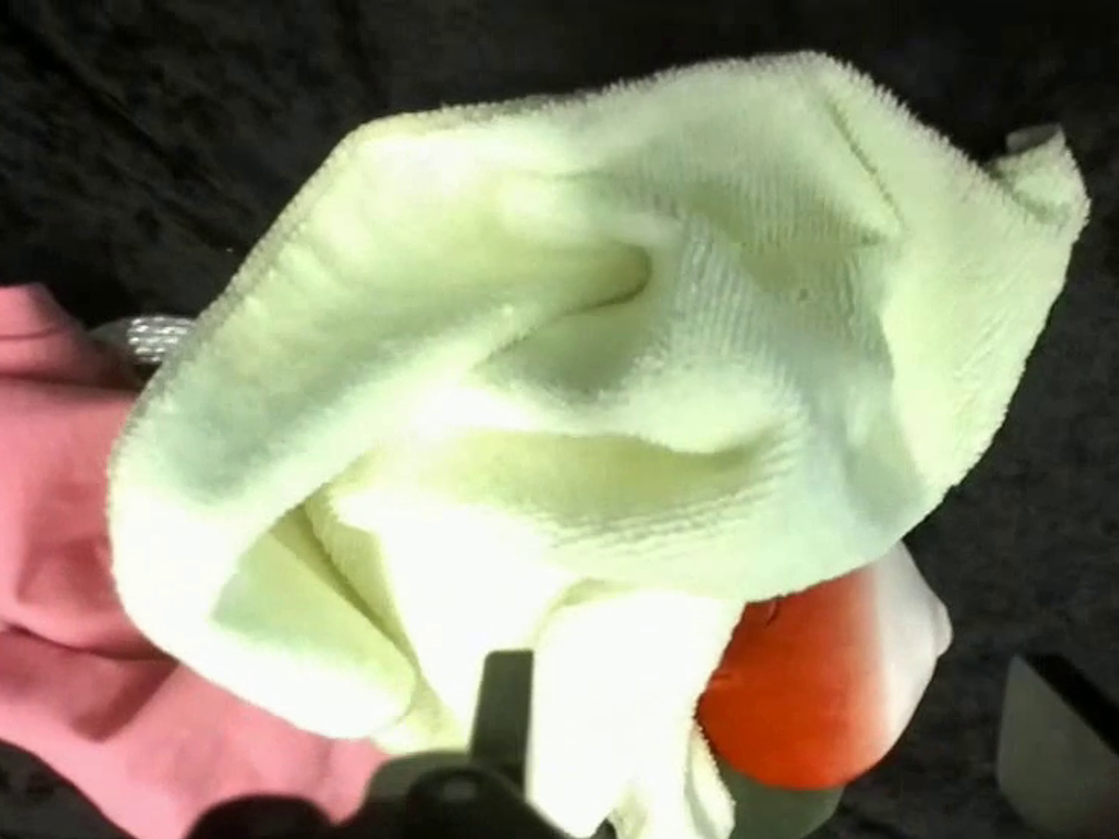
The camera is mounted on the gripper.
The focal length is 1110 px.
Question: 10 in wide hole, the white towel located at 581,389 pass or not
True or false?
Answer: True.

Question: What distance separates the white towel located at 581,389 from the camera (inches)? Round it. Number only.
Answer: 9

